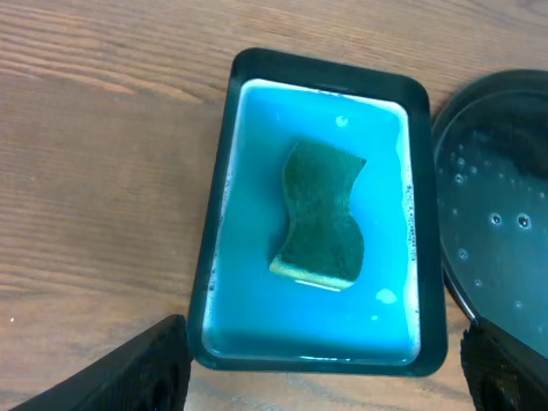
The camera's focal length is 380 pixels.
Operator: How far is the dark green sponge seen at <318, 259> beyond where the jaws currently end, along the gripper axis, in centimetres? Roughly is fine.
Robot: 17 cm
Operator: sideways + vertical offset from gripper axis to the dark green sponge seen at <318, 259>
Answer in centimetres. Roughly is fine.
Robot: Left: 1 cm, then down: 9 cm
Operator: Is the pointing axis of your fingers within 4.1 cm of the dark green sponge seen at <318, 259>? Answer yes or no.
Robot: No
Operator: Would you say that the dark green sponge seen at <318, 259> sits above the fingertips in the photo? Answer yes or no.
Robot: Yes
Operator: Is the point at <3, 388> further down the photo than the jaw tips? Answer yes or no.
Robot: Yes
